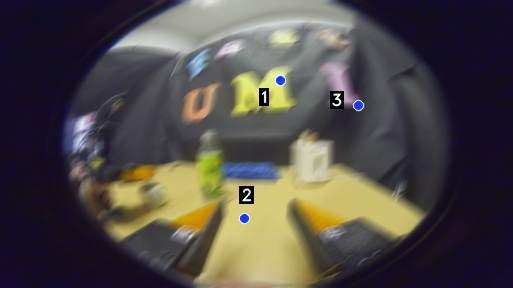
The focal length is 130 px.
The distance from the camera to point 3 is 50.6 cm.
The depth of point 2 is 25.5 cm.
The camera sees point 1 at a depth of 67.4 cm.
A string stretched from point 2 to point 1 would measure 78.6 cm.
